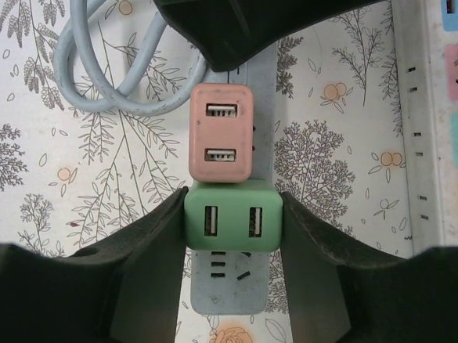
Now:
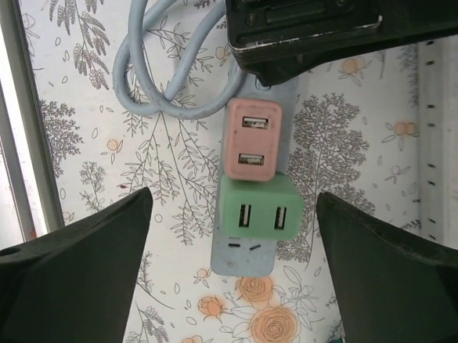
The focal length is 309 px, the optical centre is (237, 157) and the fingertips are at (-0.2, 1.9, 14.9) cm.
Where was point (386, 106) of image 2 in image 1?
[370, 135]
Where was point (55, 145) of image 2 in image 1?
out of view
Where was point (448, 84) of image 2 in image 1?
[433, 110]
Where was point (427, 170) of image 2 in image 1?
[418, 203]
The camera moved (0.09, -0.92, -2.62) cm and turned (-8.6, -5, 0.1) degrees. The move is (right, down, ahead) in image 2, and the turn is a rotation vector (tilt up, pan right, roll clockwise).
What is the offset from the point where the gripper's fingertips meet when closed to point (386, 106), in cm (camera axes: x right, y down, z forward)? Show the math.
In image 1: (370, 135)
Lens distortion: small
Without the rotation = (370, 135) rotated by (8.6, 5, -0.1) degrees = (407, 85)
Disparity in x = 407 - 386 = 21 px
Pixels from centre = 407 - 237 = 170 px
Depth = (focal length * move right - pixels from centre * move ahead) / disparity = (309 * 0.09 - 170 * (-2.62)) / 21 = (27.81 - (-445.4)) / 21 = 473.21 / 21 = 22.5 cm
Right of the camera ≈ 11.0 cm
Down from the camera ≈ -3.7 cm
Offset = (right, down, depth) - fingertips = (11.0, -3.7, 22.5) - (-0.2, 1.9, 14.9) = (11.2, -5.6, 7.6) cm
Would closing now pinch that exact spot? no
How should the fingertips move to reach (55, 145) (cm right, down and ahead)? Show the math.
In image 1: out of view, so can't triangulate
Estimated depth ≈ 21.5 cm
Right of the camera ≈ -12.8 cm
Down from the camera ≈ -0.9 cm
Offset = (right, down, depth) - fingertips = (-12.8, -0.9, 21.5) - (-0.2, 1.9, 14.9) = (-12.6, -2.8, 6.6) cm
Would closing now pinch that exact spot? no
